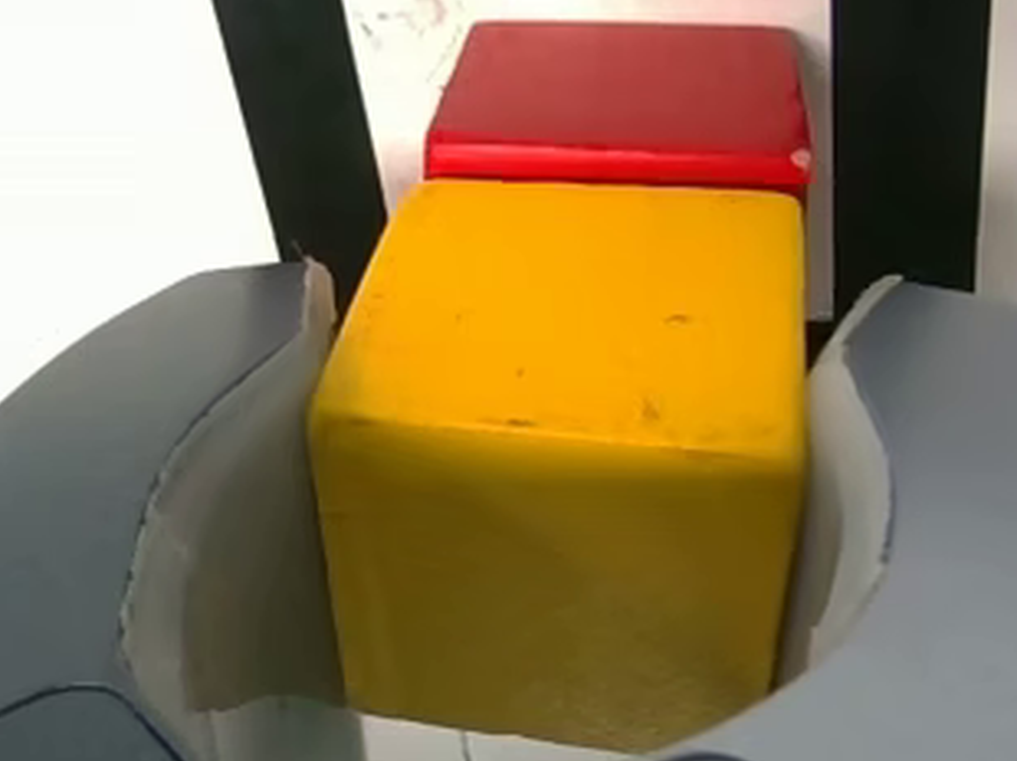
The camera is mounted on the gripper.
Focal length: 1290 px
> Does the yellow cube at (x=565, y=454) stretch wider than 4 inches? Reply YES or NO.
NO
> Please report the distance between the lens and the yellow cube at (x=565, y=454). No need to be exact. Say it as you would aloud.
four inches
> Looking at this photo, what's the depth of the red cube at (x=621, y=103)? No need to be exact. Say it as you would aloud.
six inches
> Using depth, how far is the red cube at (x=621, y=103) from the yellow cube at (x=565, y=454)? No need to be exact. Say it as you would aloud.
two inches
